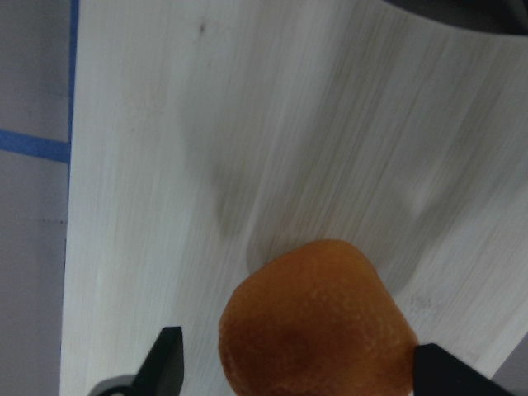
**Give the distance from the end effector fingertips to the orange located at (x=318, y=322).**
~3.0 cm

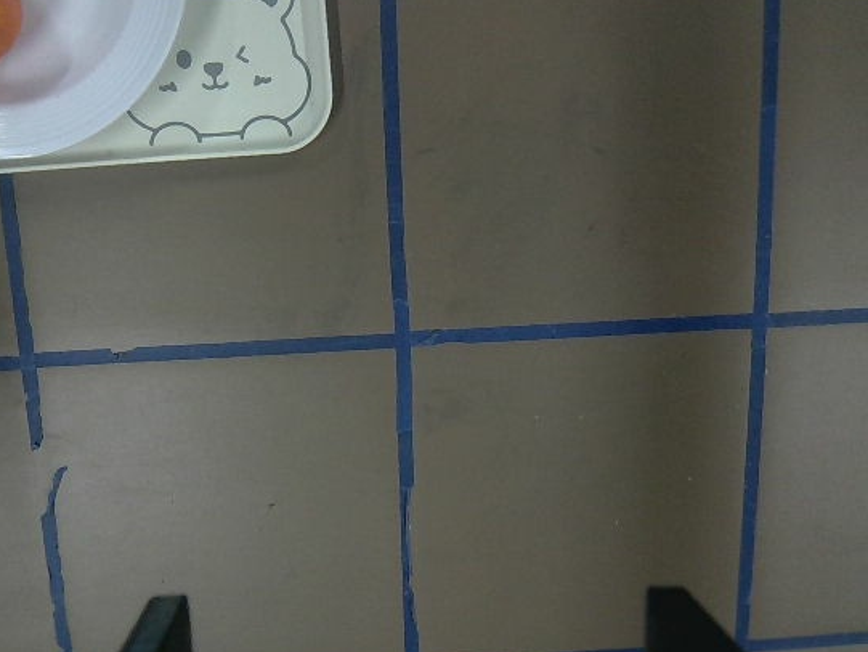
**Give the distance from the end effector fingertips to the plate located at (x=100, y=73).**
~40.2 cm

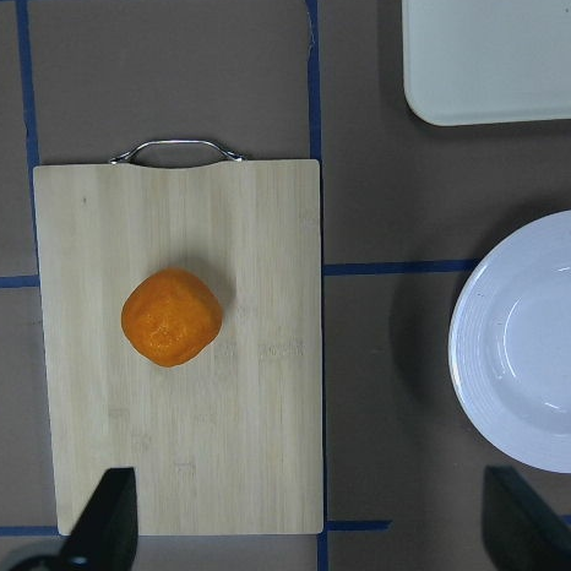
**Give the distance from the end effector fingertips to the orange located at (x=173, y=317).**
~27.7 cm

